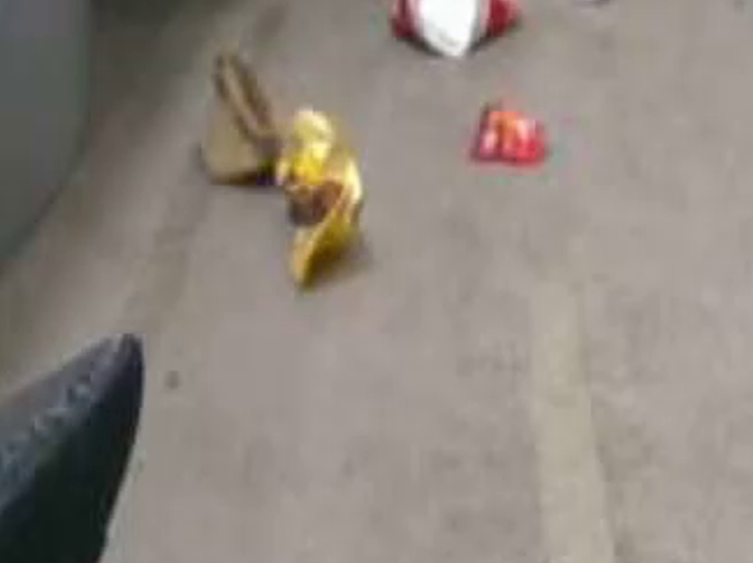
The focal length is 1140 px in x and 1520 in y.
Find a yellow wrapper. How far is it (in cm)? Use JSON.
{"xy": [320, 181], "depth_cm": 97.5}
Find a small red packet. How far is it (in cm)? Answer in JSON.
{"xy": [506, 135], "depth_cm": 106.8}
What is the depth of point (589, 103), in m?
1.148
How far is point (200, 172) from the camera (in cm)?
109.0
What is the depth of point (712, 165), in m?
1.019
